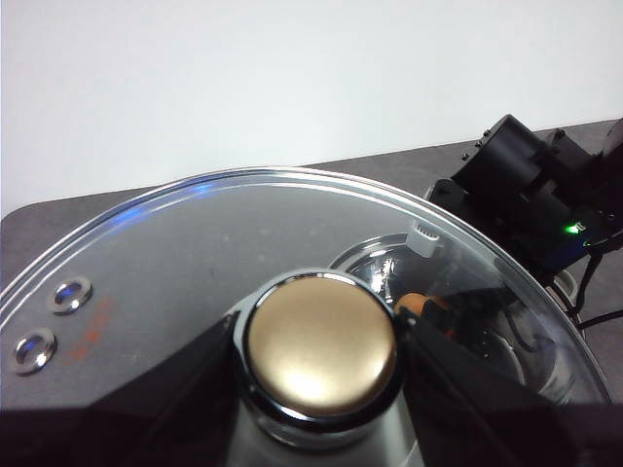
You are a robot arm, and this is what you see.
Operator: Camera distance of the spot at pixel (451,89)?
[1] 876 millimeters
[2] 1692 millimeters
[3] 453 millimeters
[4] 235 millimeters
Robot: 1
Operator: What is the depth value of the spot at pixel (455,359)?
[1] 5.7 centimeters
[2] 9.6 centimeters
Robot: 2
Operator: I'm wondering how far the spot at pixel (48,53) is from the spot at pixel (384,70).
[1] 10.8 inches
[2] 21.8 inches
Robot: 2
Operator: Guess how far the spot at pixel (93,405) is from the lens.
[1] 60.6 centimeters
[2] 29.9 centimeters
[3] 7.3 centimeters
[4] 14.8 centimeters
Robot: 3
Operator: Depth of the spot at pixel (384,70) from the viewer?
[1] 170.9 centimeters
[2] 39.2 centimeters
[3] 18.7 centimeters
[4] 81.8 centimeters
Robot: 4
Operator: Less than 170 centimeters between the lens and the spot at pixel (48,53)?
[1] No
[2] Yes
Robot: 2
